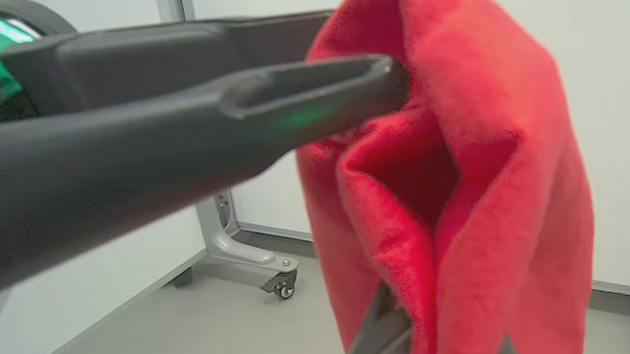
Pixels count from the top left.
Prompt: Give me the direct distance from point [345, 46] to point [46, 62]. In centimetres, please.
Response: roughly 7.2 cm

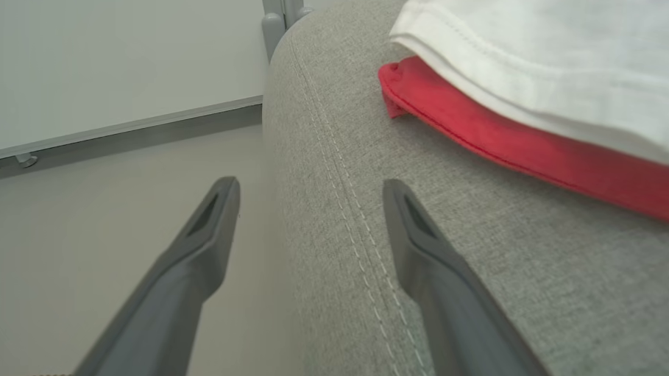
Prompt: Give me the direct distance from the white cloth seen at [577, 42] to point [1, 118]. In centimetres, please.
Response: roughly 87.6 cm

